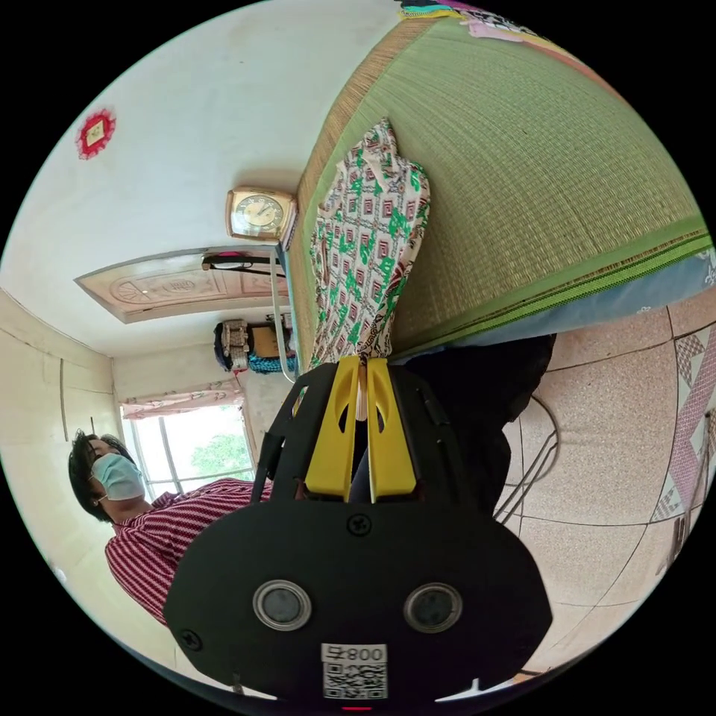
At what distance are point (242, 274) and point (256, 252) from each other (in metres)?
0.443

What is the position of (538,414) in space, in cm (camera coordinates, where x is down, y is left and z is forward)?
(21.0, -75.5, 71.0)

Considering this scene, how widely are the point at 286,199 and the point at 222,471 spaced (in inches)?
145.44

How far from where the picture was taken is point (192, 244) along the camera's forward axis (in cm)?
102.0

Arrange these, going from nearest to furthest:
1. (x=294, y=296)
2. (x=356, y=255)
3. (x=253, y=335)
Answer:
1. (x=356, y=255)
2. (x=294, y=296)
3. (x=253, y=335)

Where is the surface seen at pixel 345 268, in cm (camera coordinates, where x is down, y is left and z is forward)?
(-28.3, 5.2, 58.5)

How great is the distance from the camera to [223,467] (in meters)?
2.754

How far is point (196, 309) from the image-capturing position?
6.094 ft

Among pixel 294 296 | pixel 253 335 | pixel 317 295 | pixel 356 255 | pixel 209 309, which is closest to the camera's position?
pixel 356 255

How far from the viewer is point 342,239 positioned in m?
0.583

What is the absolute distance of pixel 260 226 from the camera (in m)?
1.058

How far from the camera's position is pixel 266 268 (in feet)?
4.742

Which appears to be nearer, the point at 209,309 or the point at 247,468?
the point at 209,309

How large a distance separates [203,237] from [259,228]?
41.3cm

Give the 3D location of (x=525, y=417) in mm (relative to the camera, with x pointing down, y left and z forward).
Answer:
(231, -723, 765)

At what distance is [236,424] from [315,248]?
10.343 feet

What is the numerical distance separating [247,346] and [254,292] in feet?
2.191

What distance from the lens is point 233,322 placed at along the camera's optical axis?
2271mm

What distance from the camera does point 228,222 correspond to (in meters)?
0.923

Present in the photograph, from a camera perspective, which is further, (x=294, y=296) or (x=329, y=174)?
(x=294, y=296)

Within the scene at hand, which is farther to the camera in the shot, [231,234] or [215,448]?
[215,448]

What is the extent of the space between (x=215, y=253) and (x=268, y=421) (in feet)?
8.423

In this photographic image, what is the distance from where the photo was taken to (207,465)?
2.635m
